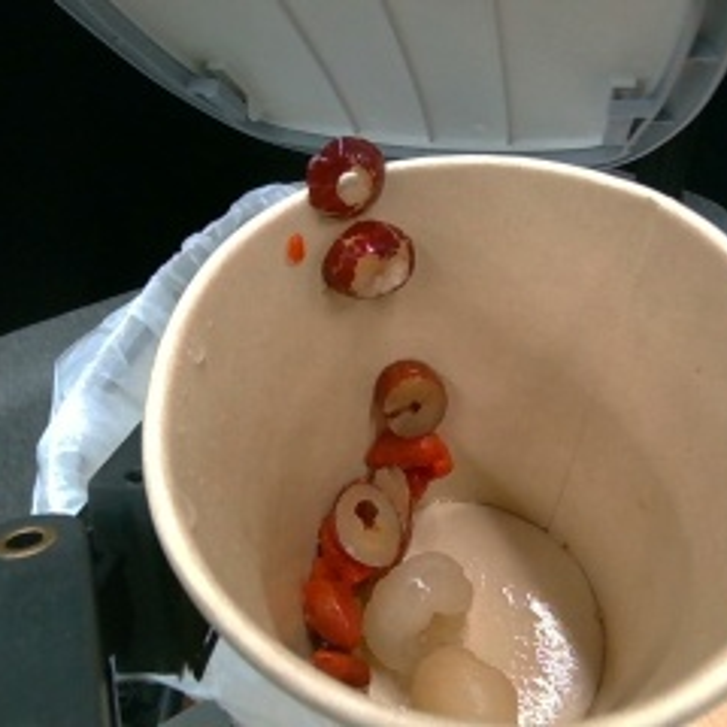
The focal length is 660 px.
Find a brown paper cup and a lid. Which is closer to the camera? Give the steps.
Brown paper cup: pixel (640, 428), depth: about 11.1 cm
Lid: pixel (574, 83), depth: about 21.5 cm
Compare the depths: 11.1 < 21.5
Answer: brown paper cup
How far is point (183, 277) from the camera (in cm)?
26.7
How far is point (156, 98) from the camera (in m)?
1.212
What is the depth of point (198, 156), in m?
1.316
